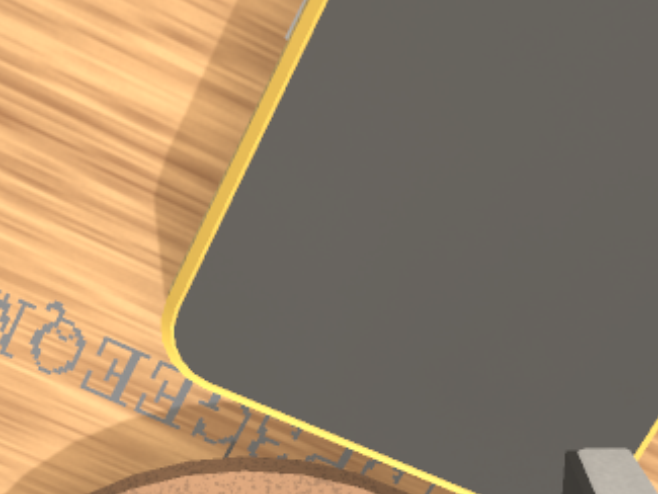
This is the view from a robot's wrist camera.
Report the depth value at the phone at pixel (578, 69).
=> 0.135 m
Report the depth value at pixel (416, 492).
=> 0.166 m
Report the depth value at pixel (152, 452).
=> 0.162 m
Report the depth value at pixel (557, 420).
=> 0.153 m
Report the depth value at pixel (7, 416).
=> 0.159 m
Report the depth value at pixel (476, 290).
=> 0.145 m
